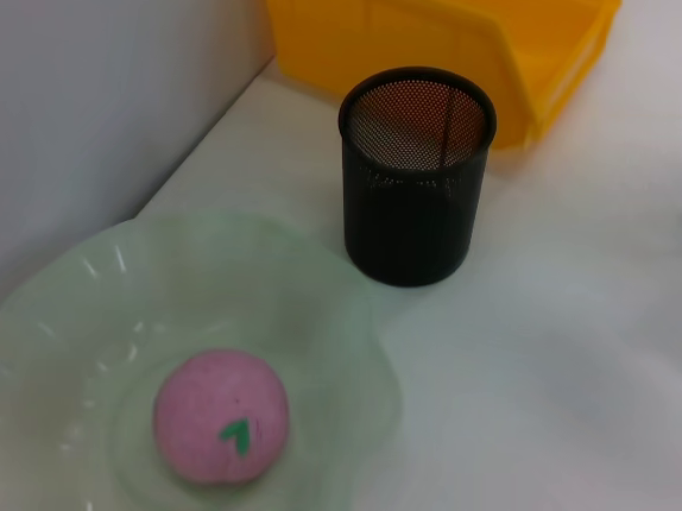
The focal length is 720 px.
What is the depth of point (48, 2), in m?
0.368
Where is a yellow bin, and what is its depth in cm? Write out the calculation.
Position in the image: (511, 14)
Edges: (276, 43), (605, 43)
Apparent size = 605 − 276 = 329 px
Real size ≈ 23.3 cm
Distance = focal length × real size / apparent size = 720 × 23.3 / 329 = 51.0 cm
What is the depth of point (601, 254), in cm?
44.8
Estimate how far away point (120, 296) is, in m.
0.418
